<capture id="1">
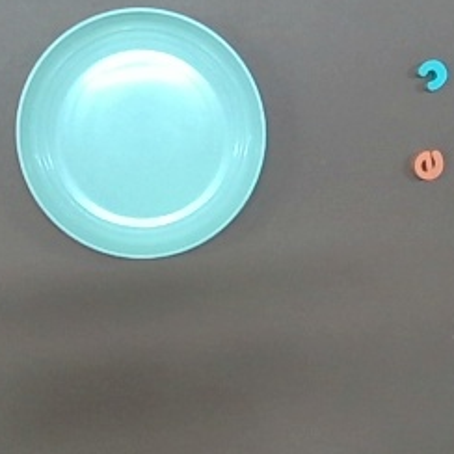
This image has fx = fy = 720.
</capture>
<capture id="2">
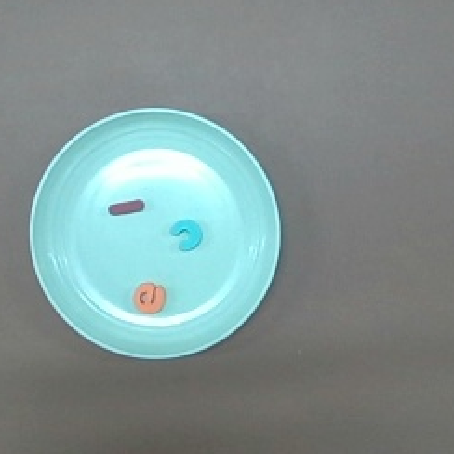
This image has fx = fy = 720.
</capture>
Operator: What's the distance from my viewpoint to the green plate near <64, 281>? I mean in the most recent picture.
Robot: 58.0 centimetres
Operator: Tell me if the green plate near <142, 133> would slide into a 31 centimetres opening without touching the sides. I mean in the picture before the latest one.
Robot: yes
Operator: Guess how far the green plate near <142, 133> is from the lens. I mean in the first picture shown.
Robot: 59.4 centimetres
